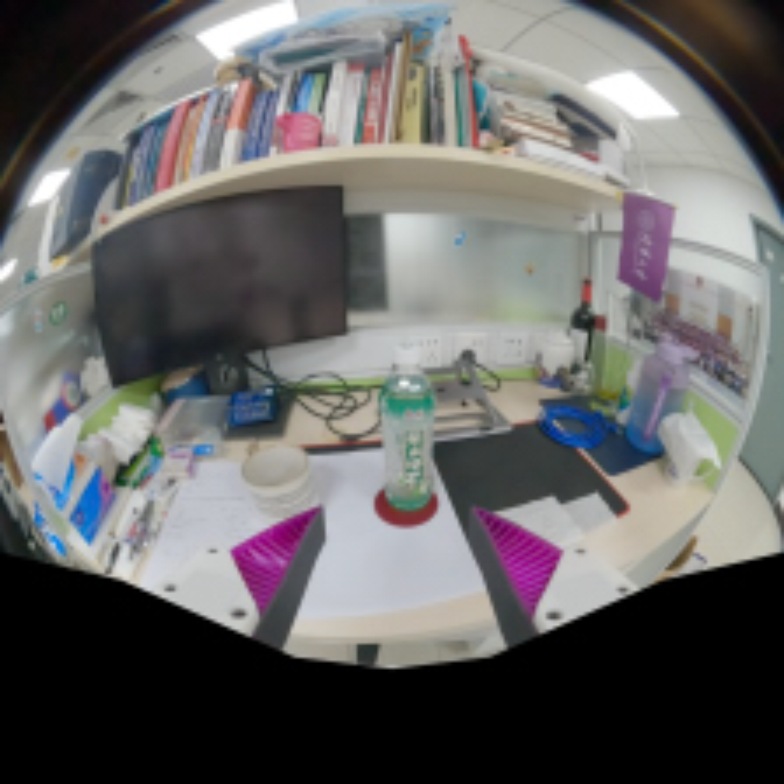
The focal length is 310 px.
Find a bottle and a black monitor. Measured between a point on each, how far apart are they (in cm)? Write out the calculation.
Bottle: pixel (407, 397), depth ~ 30.7 cm
Black monitor: pixel (183, 288), depth ~ 45.3 cm
Offset across the image ~ 45.5 cm
Depth offset = 45.3 - 30.7 = 14.6 cm
Straight-line distance = sqrt(offset across the image**2 + depth offset**2) = sqrt(45.5**2 + 14.6**2) = 47.8 cm
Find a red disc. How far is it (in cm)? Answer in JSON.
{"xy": [386, 509], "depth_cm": 38.6}
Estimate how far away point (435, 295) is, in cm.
69.6
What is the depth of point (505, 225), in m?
0.628
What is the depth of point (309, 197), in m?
0.486
